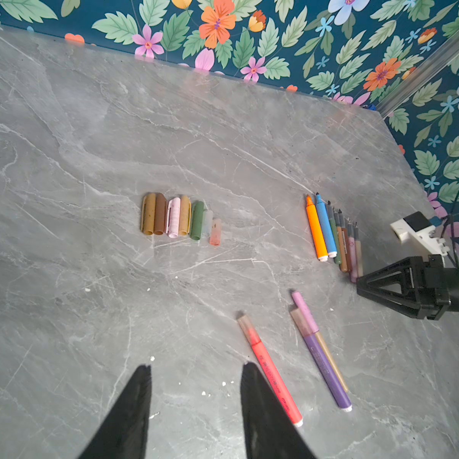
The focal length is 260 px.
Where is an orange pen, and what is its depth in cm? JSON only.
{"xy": [319, 241], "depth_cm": 44.1}
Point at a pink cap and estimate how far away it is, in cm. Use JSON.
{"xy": [298, 300], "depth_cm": 38.0}
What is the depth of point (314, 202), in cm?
49.5
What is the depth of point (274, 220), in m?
0.440
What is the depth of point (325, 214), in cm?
47.0
